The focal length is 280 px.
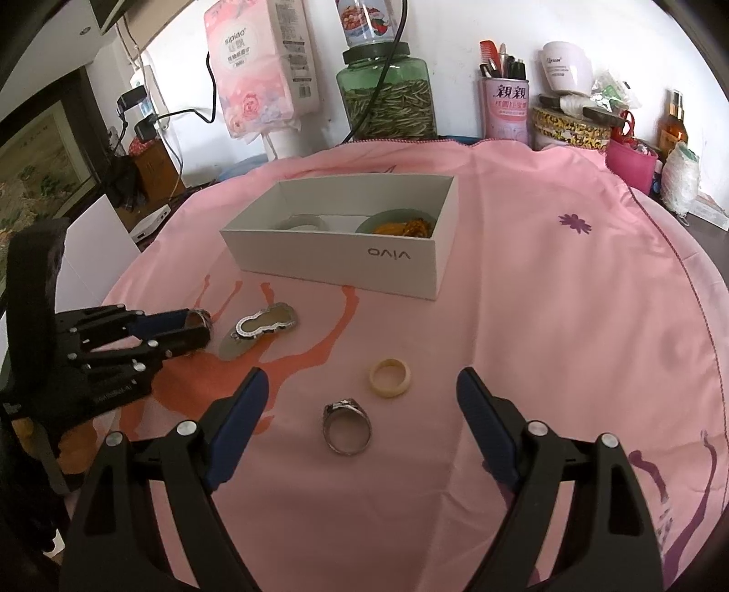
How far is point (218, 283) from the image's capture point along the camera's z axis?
0.245 m

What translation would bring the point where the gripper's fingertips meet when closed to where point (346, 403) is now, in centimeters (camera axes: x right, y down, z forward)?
(-0.9, 1.6, 0.4)

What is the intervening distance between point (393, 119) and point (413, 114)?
2.5 centimetres

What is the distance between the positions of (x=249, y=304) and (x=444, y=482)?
0.186 m

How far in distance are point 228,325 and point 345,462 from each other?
14.1 cm

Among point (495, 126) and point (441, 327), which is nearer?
point (441, 327)

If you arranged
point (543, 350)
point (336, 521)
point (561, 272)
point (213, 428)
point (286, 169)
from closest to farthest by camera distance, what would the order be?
1. point (213, 428)
2. point (336, 521)
3. point (543, 350)
4. point (561, 272)
5. point (286, 169)

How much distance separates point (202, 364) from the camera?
178 millimetres

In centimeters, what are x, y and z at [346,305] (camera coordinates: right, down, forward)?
(-1.0, 0.5, 18.8)

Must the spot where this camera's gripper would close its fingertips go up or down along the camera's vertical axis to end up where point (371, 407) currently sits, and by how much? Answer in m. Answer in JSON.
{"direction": "down", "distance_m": 0.019}

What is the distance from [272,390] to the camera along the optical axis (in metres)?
0.155

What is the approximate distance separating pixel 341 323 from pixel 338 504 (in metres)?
0.110

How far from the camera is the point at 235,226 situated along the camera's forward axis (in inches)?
9.13

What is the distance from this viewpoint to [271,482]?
0.115 m

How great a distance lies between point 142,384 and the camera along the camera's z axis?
0.376ft

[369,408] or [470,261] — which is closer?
[369,408]

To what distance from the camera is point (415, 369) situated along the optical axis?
14.5 centimetres

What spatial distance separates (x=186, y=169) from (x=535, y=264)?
0.768 meters

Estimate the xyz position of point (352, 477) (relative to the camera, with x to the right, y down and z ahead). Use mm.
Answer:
(-4, 84, 112)

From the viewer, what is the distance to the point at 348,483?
4.31 inches

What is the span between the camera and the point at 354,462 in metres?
0.117

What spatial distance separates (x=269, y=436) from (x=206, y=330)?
98 millimetres

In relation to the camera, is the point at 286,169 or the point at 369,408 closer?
the point at 369,408

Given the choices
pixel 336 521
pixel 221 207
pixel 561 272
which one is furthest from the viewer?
pixel 221 207

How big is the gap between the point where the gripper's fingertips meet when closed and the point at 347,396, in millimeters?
23

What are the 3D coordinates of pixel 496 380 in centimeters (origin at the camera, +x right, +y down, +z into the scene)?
(6.9, 4.2, 12.8)

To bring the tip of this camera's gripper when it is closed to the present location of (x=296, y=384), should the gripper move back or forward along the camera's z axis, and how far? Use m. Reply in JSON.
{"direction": "forward", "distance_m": 0.025}
